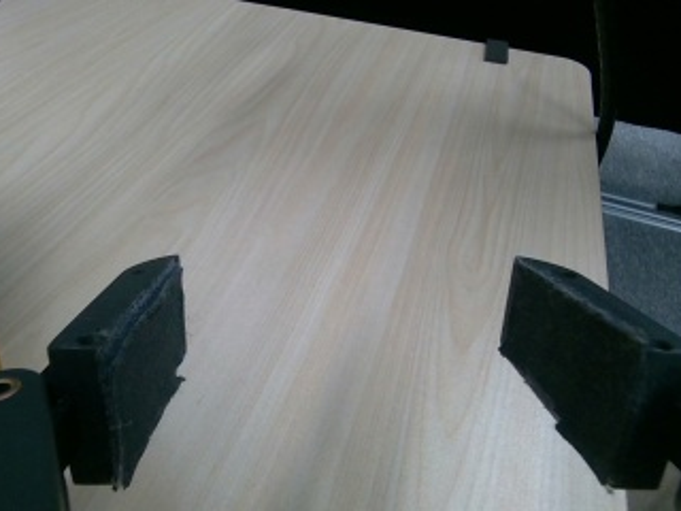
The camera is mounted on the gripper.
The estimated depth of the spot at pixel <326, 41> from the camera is 44.7 centimeters.
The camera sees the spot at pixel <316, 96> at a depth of 37.6 centimeters.
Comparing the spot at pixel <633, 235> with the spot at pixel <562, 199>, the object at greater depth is the spot at pixel <633, 235>.
